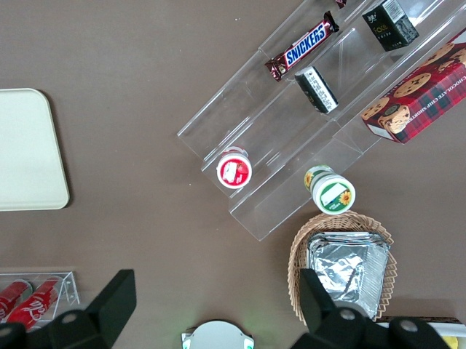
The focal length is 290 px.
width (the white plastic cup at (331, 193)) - 4.8 centimeters
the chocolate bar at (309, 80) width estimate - 3.5 centimeters
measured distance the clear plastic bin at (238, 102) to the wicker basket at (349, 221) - 34.7 centimeters
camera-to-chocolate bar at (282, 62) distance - 48.7 centimeters
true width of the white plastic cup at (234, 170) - 5.0 centimeters
